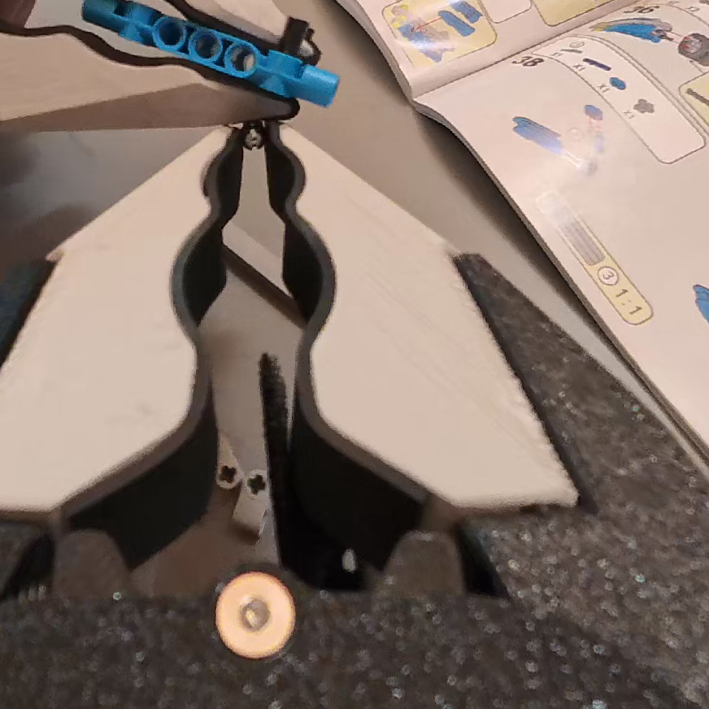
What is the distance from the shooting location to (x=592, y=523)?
0.233ft

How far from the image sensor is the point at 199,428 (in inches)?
2.91

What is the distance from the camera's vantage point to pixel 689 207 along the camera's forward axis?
0.220 m

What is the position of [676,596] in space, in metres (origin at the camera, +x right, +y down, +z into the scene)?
(0.027, 0.019, 0.067)

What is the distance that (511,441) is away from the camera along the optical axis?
76 millimetres

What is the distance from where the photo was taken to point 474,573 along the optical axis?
69mm

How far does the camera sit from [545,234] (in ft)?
0.705

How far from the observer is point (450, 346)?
0.085 metres

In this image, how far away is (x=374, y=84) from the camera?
24.8 cm

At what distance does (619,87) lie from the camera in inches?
9.01
